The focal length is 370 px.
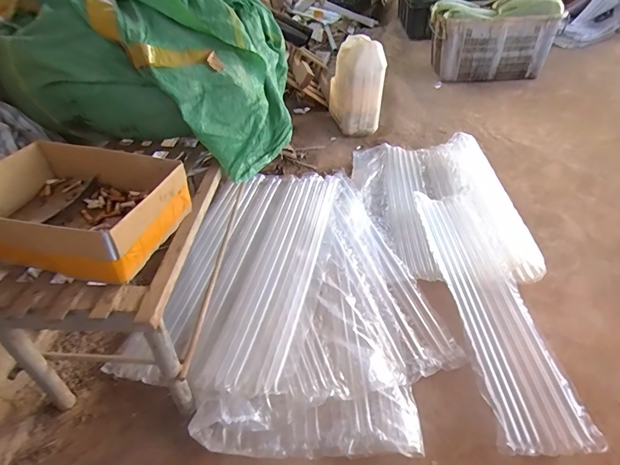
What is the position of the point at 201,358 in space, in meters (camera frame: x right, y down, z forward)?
(-0.237, 0.276, 0.816)

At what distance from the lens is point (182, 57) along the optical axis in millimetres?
776

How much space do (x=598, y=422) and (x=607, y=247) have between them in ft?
1.940

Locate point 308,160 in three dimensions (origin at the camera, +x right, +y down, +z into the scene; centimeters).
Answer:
(-0.4, -31.2, 160.3)

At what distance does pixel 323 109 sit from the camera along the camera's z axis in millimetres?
2162

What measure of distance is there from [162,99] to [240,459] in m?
0.760

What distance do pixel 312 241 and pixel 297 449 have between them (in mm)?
529

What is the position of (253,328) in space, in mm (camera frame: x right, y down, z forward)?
(-129, 220, 854)

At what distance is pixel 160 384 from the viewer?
0.817 m

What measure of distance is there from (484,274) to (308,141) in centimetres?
114.7

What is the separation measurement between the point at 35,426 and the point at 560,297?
125.6 centimetres

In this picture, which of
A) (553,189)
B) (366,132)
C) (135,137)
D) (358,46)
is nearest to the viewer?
(135,137)

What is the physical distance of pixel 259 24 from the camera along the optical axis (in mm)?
993

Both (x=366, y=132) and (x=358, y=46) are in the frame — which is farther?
(x=366, y=132)

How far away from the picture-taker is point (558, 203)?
1295mm

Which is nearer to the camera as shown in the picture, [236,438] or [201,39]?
[236,438]

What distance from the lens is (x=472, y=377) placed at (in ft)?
2.610

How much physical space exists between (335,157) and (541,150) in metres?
0.898

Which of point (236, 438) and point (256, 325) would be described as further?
point (256, 325)

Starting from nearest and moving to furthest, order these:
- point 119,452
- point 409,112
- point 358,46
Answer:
1. point 119,452
2. point 358,46
3. point 409,112

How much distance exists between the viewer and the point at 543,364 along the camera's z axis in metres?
0.795

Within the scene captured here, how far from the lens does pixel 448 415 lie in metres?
0.751

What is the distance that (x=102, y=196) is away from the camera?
70.7 cm
